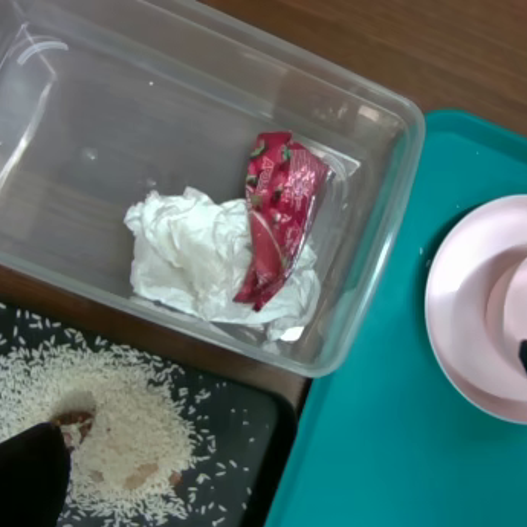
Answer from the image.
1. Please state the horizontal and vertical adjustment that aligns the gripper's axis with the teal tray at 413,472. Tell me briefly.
Slide 3.4 inches right and 9.6 inches down.
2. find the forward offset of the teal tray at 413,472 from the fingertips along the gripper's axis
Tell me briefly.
Around 8.6 inches to go.
